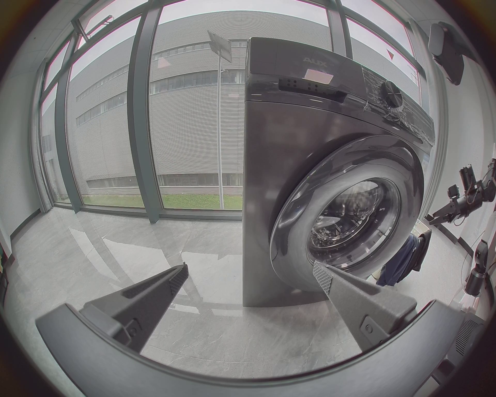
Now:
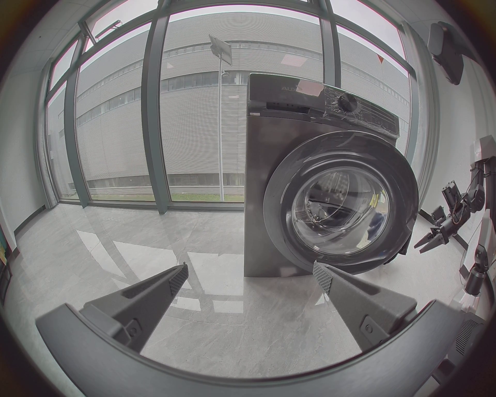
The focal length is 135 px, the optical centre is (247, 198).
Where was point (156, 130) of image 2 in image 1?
[144, 131]
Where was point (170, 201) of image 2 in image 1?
[162, 209]
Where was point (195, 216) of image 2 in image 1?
[189, 227]
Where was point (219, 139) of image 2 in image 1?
[218, 139]
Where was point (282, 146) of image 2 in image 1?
[302, 153]
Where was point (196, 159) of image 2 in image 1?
[189, 163]
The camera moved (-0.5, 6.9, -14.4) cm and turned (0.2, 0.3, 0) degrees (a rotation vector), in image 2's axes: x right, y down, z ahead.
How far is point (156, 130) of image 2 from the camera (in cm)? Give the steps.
In image 1: (144, 131)
Lens distortion: too large to triangulate
Depth ≈ 93.3 cm
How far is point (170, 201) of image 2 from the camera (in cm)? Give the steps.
In image 1: (162, 209)
Lens distortion: too large to triangulate
Depth ≈ 126.7 cm
